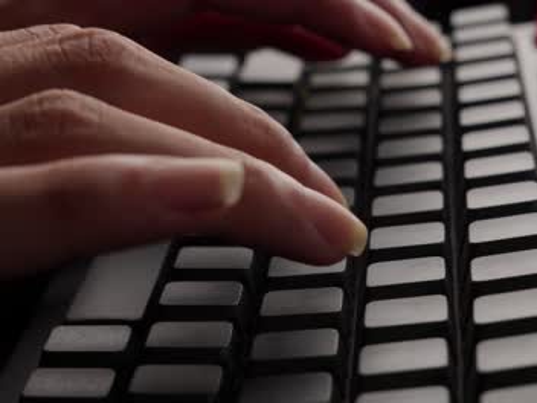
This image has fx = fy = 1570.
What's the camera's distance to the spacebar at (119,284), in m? 0.298 m
